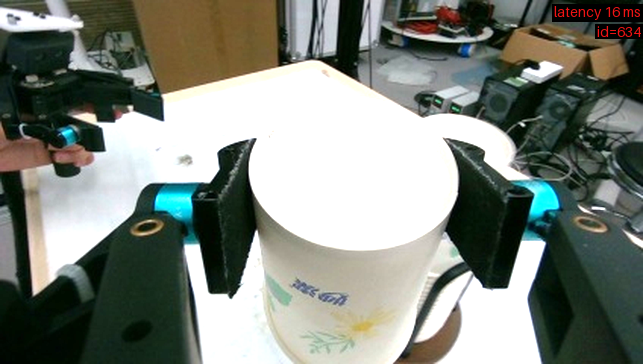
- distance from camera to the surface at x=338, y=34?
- roughly 1.49 metres
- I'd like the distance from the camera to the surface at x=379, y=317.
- roughly 0.09 metres
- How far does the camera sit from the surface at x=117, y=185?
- roughly 0.42 metres
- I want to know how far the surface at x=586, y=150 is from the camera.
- roughly 1.67 metres
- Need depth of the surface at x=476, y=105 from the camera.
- roughly 1.58 metres
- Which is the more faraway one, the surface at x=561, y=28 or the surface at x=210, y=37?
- the surface at x=561, y=28
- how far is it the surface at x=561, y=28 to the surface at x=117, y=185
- roughly 3.52 metres
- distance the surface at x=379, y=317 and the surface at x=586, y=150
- roughly 2.07 metres
